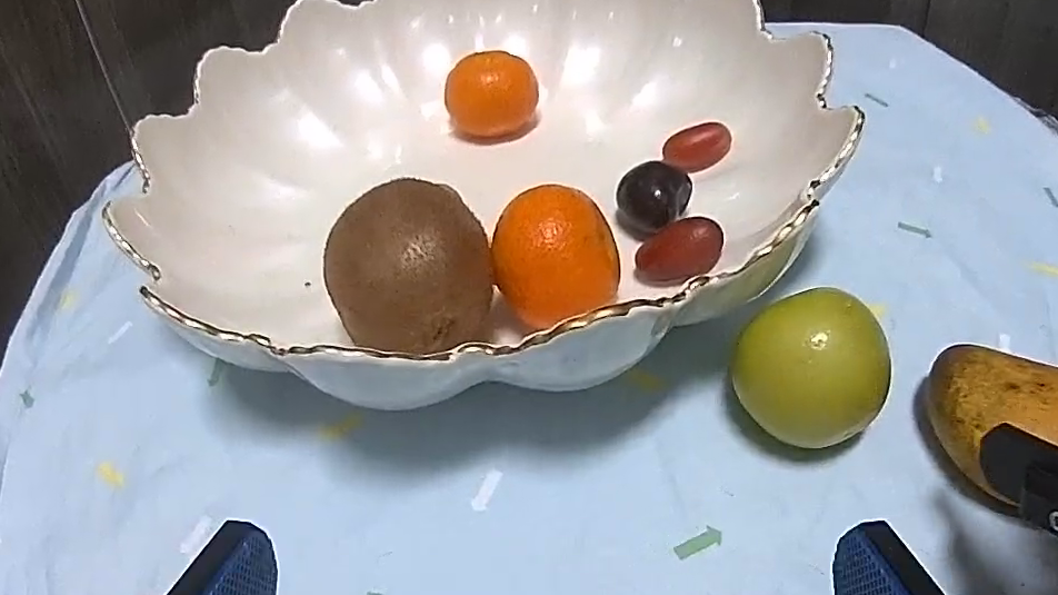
If a vertical crop line were drawn between the round green fruit near <812, 362> and the kiwi, which side, left or right, should you keep to retain the kiwi?
1. right
2. left
2
If the arm picks up objects in order from the right of the image to the left, which does it grab first, the round green fruit near <812, 362> or the kiwi?
1. the round green fruit
2. the kiwi
1
If this photo were converted to a disparity image with closer points shown lighter, which would be darker, the smaller tangerine near <491, 90> or the kiwi?
1. the kiwi
2. the smaller tangerine
2
In the OpenGL convention, where the camera looks down the negative z axis, which object has a z value nearer to zero, the smaller tangerine near <491, 90> or the round green fruit near <812, 362>?
1. the round green fruit
2. the smaller tangerine
1
